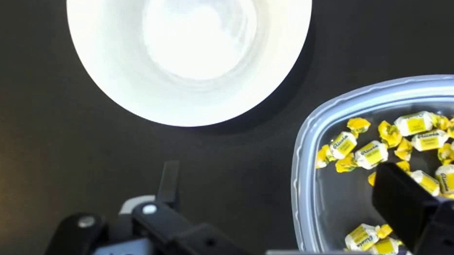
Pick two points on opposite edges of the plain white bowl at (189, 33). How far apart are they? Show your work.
Actual span ~ 15.5 cm
Edges: (75, 46), (302, 46)
Apparent span = 302 - 75 = 227 px
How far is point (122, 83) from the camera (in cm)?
26.3
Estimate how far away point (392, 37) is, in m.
0.288
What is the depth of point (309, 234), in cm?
26.0
